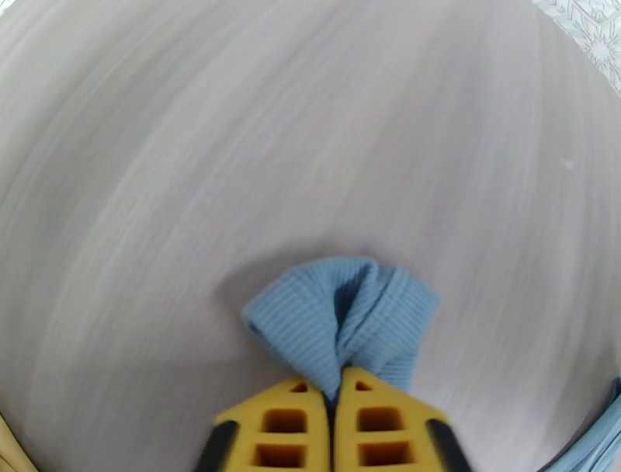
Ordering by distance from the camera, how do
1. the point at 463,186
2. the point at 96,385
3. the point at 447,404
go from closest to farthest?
the point at 96,385 < the point at 447,404 < the point at 463,186

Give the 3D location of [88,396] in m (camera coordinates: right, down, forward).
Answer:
(-0.077, 0.055, 0.074)

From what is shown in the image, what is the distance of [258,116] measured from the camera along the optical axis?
0.109m

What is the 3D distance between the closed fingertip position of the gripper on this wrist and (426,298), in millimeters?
42

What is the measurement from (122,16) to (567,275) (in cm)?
25.9

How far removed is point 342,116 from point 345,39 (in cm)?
4.5

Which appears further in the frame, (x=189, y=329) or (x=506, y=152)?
(x=506, y=152)

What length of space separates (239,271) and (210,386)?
37 mm

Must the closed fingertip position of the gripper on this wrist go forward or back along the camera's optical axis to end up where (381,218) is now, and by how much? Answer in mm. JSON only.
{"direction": "forward", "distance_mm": 20}

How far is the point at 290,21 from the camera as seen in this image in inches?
4.89

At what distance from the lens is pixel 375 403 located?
0.225ft

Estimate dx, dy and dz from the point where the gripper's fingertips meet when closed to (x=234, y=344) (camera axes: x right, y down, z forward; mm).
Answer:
(-28, -15, 0)

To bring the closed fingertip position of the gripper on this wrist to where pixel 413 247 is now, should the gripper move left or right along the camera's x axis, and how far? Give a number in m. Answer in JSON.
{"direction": "right", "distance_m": 0.030}

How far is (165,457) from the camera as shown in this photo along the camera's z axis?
7.5cm

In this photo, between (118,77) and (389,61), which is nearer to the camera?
(118,77)

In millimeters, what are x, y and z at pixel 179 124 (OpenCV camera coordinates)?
(-49, -37, 102)

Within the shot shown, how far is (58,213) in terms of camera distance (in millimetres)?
85

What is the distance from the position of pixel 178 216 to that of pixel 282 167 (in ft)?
0.123

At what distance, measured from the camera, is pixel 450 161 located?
0.403 feet

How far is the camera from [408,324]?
9.4 cm

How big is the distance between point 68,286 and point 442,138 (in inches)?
5.98

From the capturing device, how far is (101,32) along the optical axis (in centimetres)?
10.4

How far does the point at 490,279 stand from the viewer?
11.5 centimetres

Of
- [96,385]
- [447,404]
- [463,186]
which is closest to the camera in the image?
[96,385]

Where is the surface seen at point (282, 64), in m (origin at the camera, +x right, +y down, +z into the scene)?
(-0.015, -0.066, 0.117)

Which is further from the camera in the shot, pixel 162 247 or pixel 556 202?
pixel 556 202

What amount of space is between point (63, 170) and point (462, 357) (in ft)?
0.535
